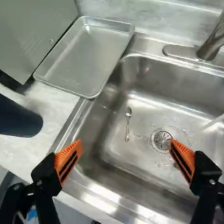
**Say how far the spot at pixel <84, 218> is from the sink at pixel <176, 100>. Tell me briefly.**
The spot at pixel <84, 218> and the sink at pixel <176, 100> are 1249 mm apart.

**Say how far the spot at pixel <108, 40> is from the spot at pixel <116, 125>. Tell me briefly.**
The spot at pixel <108, 40> and the spot at pixel <116, 125> are 338 mm apart.

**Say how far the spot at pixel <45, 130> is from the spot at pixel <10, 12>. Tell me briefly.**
The spot at pixel <45, 130> and the spot at pixel <10, 12> are 292 mm apart.

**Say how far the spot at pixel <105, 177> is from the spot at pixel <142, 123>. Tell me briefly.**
The spot at pixel <105, 177> and the spot at pixel <142, 123> are 283 mm apart.

